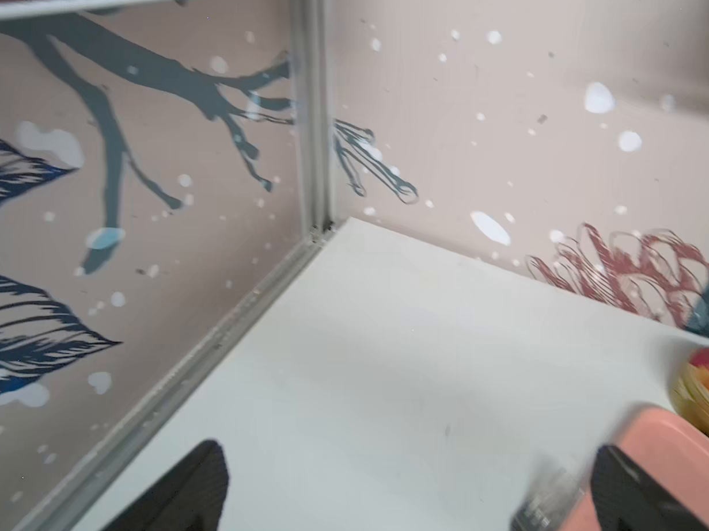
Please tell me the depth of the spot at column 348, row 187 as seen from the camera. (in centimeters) 60.8 centimeters.
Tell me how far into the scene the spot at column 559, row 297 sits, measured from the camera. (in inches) 19.6 inches.
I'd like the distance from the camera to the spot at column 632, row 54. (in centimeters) 35.5 centimeters.
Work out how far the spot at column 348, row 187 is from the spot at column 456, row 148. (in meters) 0.185 meters.
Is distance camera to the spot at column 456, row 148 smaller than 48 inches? Yes.
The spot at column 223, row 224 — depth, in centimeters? 48.2 centimeters.
